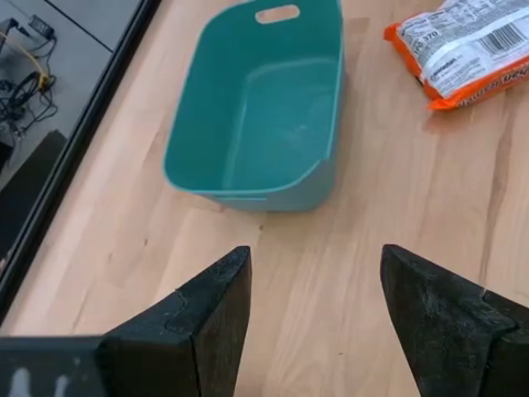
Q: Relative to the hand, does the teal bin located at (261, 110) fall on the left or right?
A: left
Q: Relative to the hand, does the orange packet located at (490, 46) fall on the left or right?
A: right
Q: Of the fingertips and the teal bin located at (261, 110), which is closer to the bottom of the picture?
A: the fingertips
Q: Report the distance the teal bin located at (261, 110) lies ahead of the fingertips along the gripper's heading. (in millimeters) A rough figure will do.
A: 311 mm
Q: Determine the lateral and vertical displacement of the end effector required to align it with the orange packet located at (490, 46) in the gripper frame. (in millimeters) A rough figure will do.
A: 158 mm right, 76 mm up
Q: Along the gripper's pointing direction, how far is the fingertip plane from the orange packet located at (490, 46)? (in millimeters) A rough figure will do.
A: 221 mm
